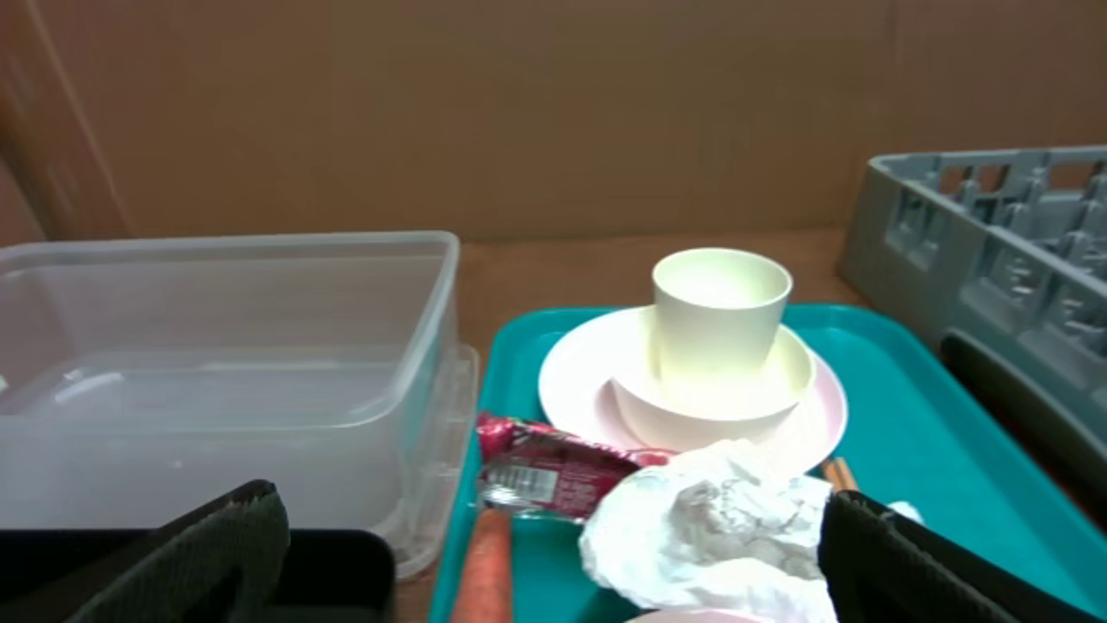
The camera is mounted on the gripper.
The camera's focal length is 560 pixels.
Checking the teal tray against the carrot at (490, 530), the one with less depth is the carrot.
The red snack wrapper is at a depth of 26 centimeters.
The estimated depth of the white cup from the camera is 34 centimeters.
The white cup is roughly 7 centimeters across.
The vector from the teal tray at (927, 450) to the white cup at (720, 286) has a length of 15 centimeters.
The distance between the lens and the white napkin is 20 centimeters.
